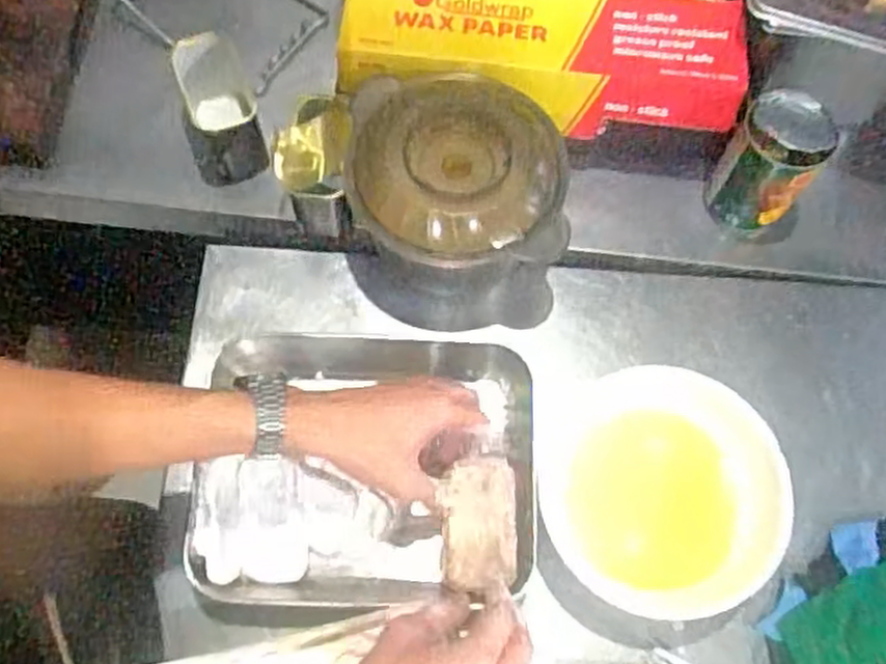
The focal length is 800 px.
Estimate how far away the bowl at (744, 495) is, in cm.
59.8
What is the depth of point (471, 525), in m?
0.59
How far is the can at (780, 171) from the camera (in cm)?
69.0
